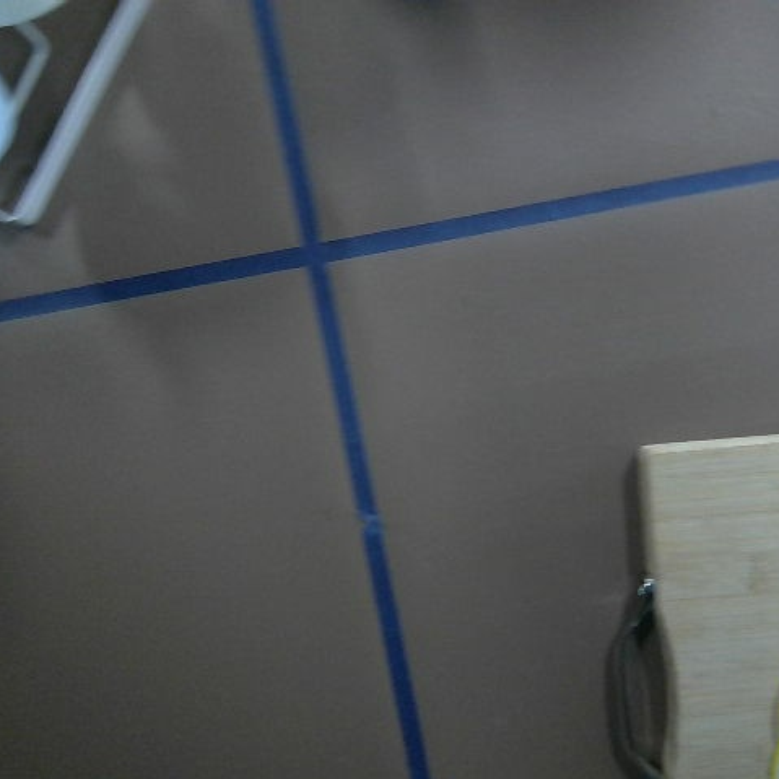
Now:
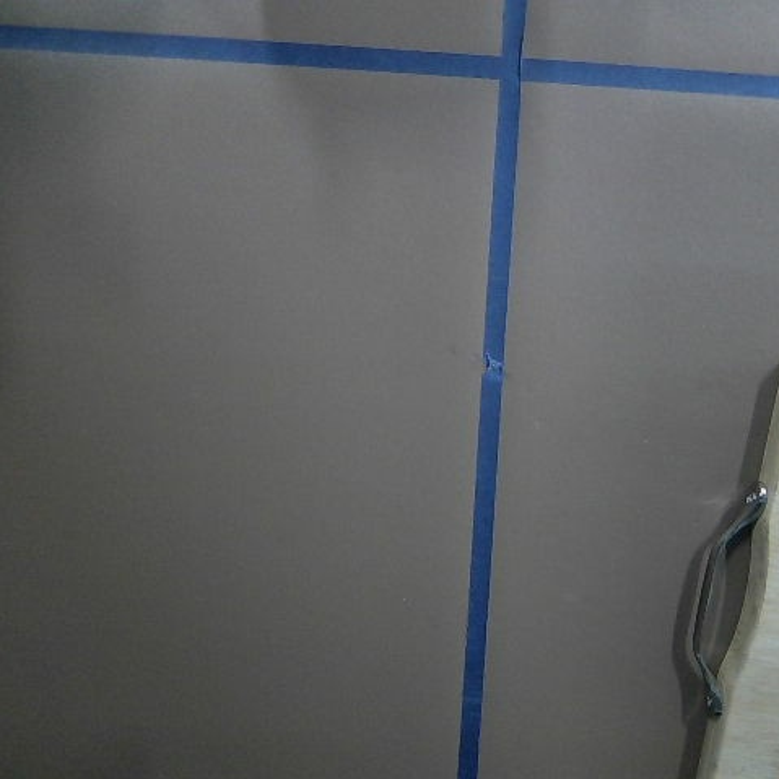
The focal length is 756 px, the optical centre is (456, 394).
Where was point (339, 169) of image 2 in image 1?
[185, 381]
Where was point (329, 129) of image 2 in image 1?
[167, 348]
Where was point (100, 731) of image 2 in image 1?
out of view
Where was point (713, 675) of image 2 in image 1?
[655, 768]
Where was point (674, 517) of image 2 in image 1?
[575, 623]
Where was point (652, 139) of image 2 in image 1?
[458, 282]
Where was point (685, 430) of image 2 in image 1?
[563, 538]
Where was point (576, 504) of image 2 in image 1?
[479, 632]
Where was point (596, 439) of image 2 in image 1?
[481, 567]
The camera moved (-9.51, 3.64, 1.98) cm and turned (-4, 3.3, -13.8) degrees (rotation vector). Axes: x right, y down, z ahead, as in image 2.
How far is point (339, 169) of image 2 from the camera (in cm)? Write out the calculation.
Same point in image 1: (185, 381)
Lens distortion: small
Without the rotation = (185, 381) rotated by (4, -3.3, 13.8) degrees = (151, 256)
Disparity in x = 151 − 339 = -188 px
Pixels from centre = 151 − 456 = -305 px
Depth = (focal length × move right − pixels from centre × move ahead) ÷ disparity = (756 × (-9.51) − (-305) × 1.98) ÷ (-188) = (-7189.56 − (-603.9)) ÷ (-188) = -6585.66 ÷ (-188) = 35.0 cm
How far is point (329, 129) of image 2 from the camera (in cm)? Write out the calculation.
Same point in image 1: (167, 348)
Lens distortion: small
Without the rotation = (167, 348) rotated by (4, -3.3, 13.8) degrees = (140, 218)
Disparity in x = 140 − 329 = -189 px
Pixels from centre = 140 − 456 = -316 px
Depth = (focal length × move right − pixels from centre × move ahead) ÷ disparity = (756 × (-9.51) − (-316) × 1.98) ÷ (-189) = (-7189.56 − (-625.68)) ÷ (-189) = -6563.88 ÷ (-189) = 34.7 cm
